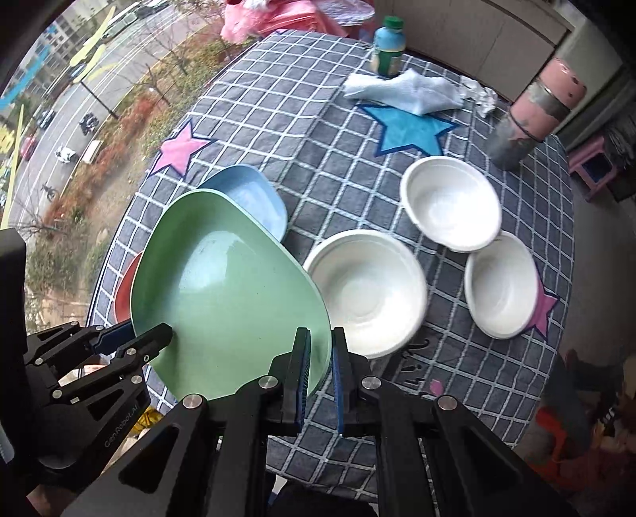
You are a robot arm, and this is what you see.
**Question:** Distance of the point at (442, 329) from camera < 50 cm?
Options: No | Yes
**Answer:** Yes

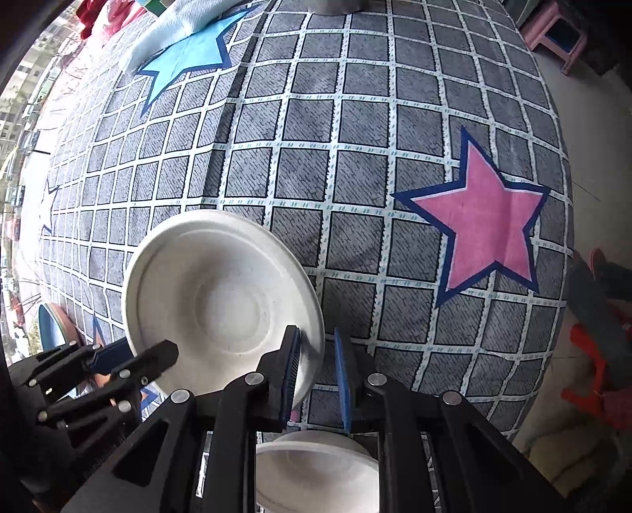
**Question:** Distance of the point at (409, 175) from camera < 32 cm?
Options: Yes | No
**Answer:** Yes

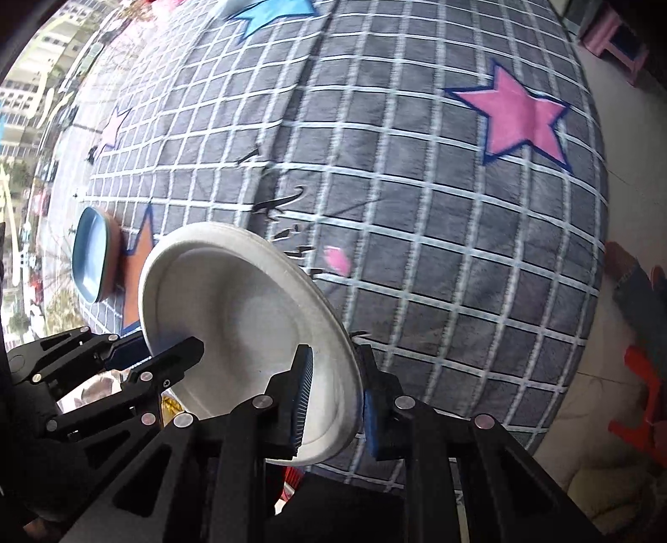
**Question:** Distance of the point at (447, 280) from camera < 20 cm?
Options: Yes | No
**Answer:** Yes

